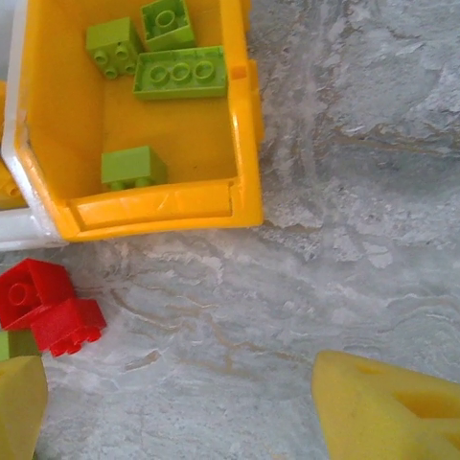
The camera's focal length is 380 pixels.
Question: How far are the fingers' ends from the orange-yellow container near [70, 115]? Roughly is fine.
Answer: 18 centimeters

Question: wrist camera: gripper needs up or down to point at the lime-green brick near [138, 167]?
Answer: Up

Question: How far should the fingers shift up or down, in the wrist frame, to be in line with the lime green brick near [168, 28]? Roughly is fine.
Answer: Up: 9 centimeters

